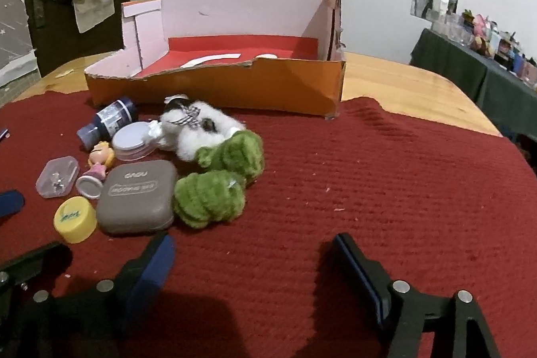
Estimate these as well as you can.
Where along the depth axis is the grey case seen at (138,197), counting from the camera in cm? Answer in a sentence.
From the lens, the grey case seen at (138,197) is about 12 centimeters away.
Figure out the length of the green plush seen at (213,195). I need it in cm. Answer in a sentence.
The real-world length of the green plush seen at (213,195) comes to approximately 4 centimeters.
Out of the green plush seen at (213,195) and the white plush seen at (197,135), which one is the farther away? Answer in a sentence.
Of the green plush seen at (213,195) and the white plush seen at (197,135), the one with the larger depth is the white plush.
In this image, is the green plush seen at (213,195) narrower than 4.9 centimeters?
Yes.
